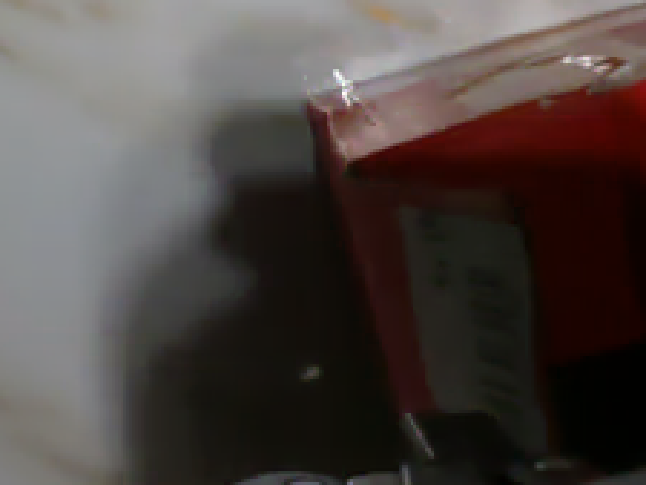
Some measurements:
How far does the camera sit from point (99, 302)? 0.436m
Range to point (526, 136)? 0.282m
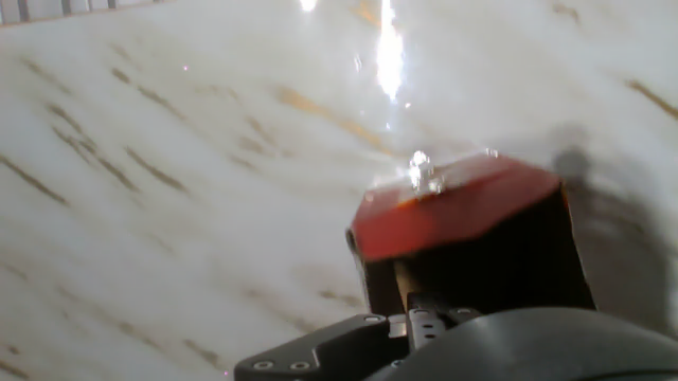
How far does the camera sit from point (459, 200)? 0.256m
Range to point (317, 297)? 0.462m
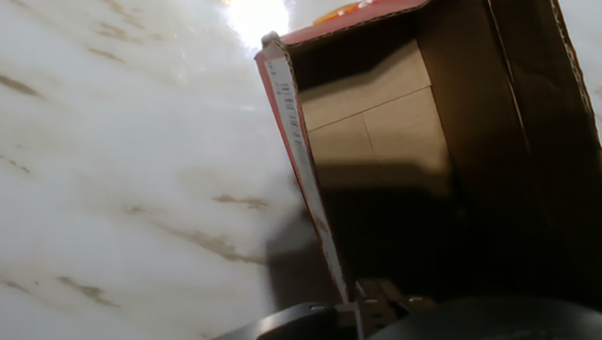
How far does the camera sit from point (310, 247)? 0.430m
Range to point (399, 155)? 0.416m
